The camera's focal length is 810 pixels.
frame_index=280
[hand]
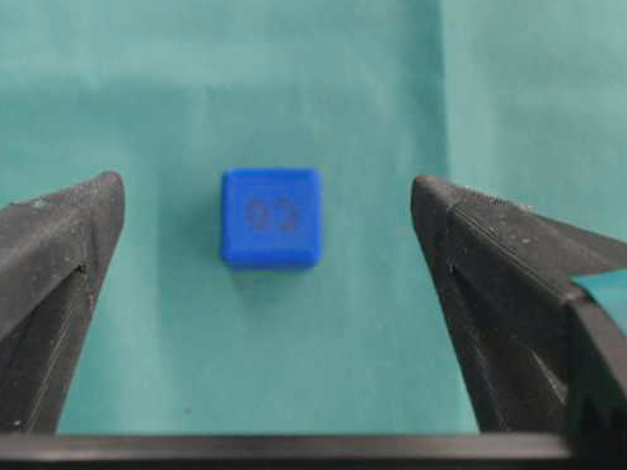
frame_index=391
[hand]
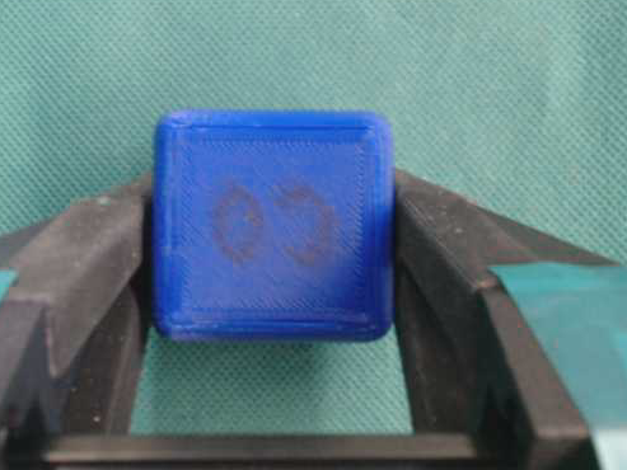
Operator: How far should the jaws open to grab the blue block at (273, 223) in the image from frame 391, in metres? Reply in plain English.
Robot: For the blue block at (273, 223) in the image from frame 391, the width is 0.039 metres.
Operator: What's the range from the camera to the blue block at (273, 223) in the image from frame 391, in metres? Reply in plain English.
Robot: The camera sees the blue block at (273, 223) in the image from frame 391 at a depth of 0.133 metres.
